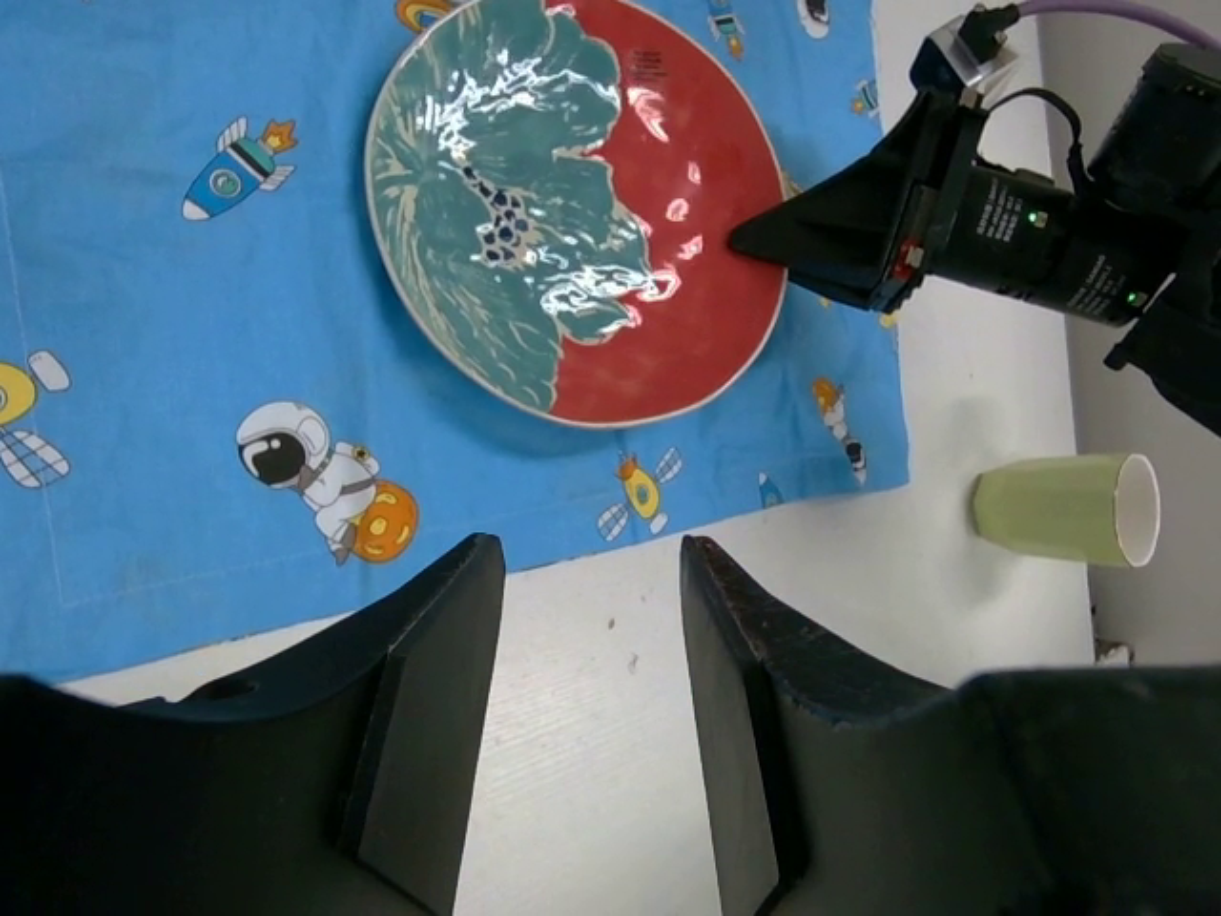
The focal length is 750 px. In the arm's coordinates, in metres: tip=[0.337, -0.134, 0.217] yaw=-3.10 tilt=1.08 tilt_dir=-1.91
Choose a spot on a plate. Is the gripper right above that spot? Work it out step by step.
Plate: pixel (565, 157)
Going straight down, the gripper lands at: (328, 538)
Offset right in the picture ≈ 0.107 m
Offset up in the picture ≈ 0.191 m
Picture right, in the arm's axes = (cos(yaw), sin(yaw)) = (cos(-3.10), sin(-3.10)) = (-0.999, -0.042)
Picture up, in the arm's axes = (-sin(yaw), cos(yaw)) = (0.042, -0.999)
Move = offset right × picture right + offset up × picture up = 0.107 × (-0.999, -0.042) + 0.191 × (0.042, -0.999) = (-0.099, -0.195) m
New position = tip + move = (0.337, -0.134) + (-0.099, -0.195) = (0.238, -0.329) m
Distance to move = √((-0.099)² + (-0.195)²) = 0.219 m
Lined up (within 0.02 m)? 0.219 ≥ 0.02, so no
